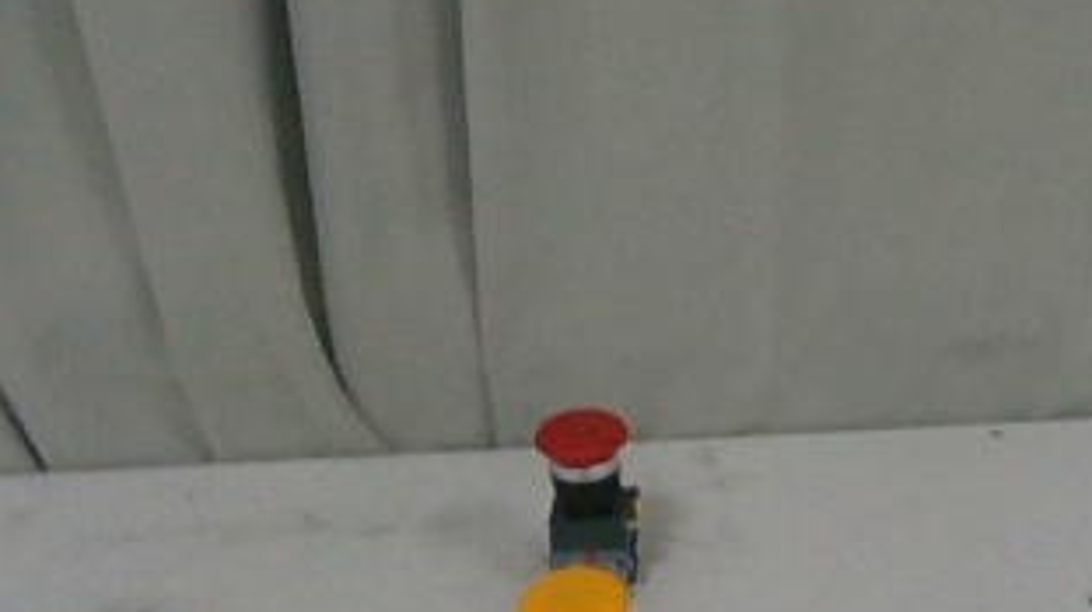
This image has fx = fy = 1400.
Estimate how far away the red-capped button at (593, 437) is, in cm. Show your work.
Actual size ≈ 3.7 cm
Edges: (537, 437), (628, 437)
Size in the image = 628 - 537 = 91 px
Distance from the camera = focal length * actual size / size in the image = 1400 * 3.7 / 91 = 56.9 cm
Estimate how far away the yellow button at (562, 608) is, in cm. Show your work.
Actual size ≈ 3.5 cm
Edges: (523, 608), (628, 608)
Size in the image = 628 - 523 = 105 px
Distance from the camera = focal length * actual size / size in the image = 1400 * 3.5 / 105 = 46.7 cm
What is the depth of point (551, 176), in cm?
59.0
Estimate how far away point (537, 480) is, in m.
0.67
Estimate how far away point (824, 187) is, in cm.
60.4
